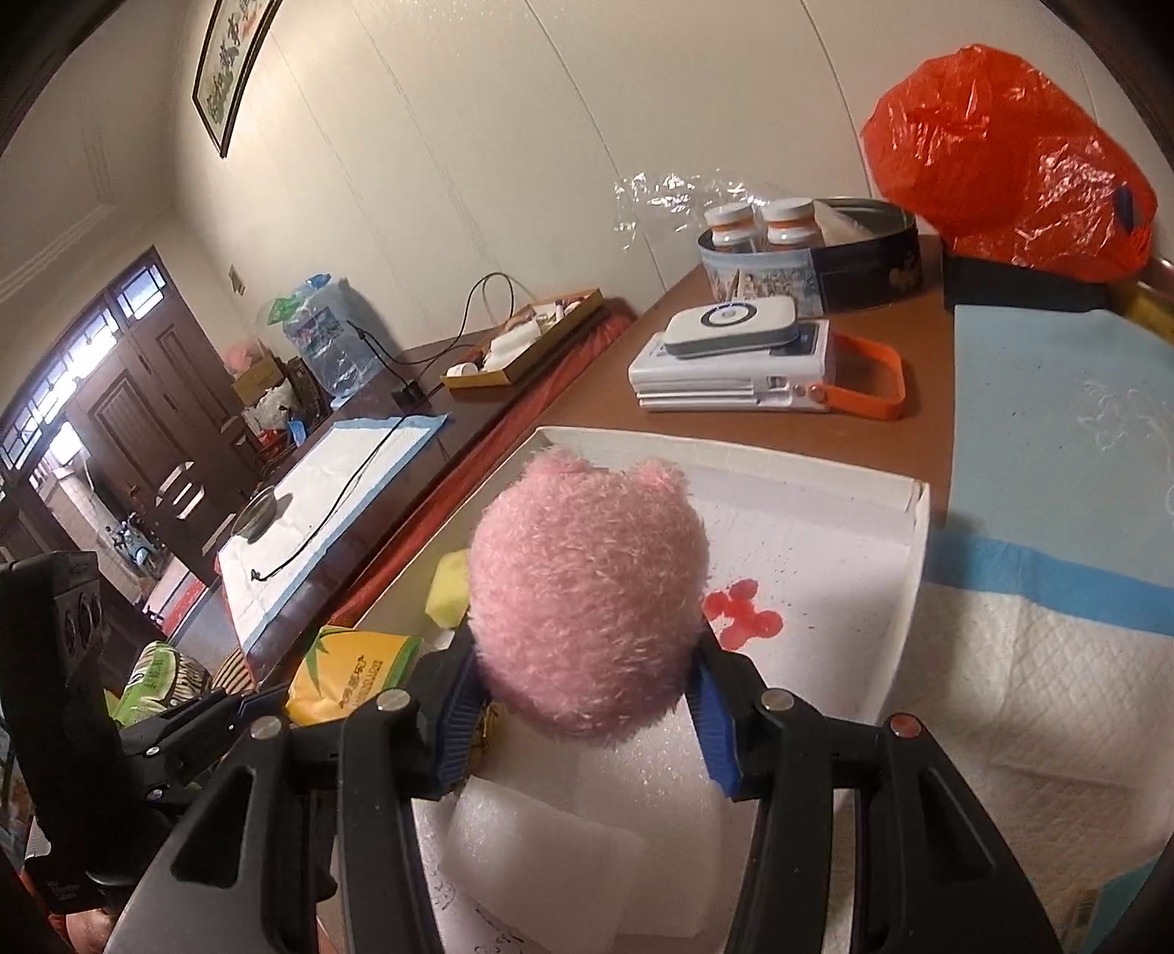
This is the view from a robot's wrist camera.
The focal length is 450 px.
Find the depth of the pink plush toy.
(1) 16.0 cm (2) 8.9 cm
(2) 8.9 cm
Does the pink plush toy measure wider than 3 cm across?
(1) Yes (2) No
(1) Yes
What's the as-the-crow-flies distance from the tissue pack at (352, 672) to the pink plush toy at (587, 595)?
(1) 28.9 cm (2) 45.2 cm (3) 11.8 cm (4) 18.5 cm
(3) 11.8 cm
